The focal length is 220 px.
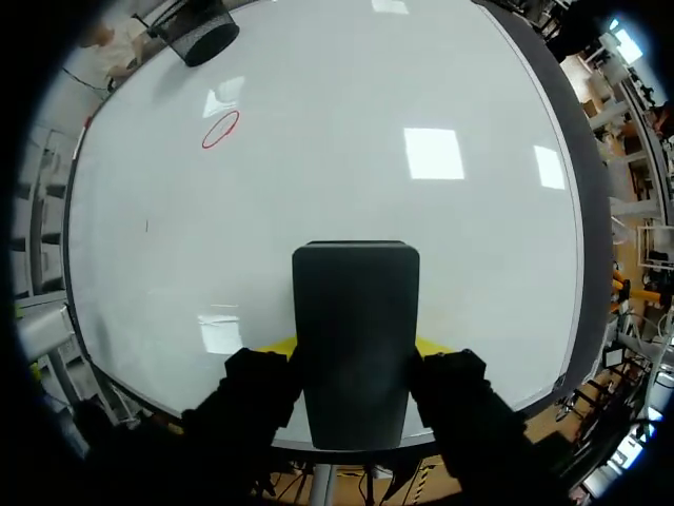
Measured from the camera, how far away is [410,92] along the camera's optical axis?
0.139m

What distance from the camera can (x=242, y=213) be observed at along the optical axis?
0.148 metres

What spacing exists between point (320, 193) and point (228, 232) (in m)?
0.077

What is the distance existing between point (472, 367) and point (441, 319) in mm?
83

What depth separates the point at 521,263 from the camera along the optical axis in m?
0.143

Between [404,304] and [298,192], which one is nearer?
[404,304]

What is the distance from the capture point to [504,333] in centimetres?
14.6

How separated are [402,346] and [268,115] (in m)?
0.183

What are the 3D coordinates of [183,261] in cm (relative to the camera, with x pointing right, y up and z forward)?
(-14.4, -0.7, 15.1)

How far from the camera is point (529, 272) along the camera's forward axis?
0.469 feet

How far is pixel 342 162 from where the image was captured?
144mm

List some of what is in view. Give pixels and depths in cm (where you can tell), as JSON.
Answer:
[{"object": "red ring", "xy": [220, 129]}, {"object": "eraser", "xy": [355, 327], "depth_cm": 8.2}]

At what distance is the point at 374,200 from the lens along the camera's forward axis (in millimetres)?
144

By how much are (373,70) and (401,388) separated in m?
0.222

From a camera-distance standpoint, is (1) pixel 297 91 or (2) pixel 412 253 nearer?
(2) pixel 412 253

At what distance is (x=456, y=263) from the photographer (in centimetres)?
14.5

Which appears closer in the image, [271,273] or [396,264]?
[396,264]

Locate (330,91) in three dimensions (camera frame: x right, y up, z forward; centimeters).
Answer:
(-1.7, 12.9, 14.1)
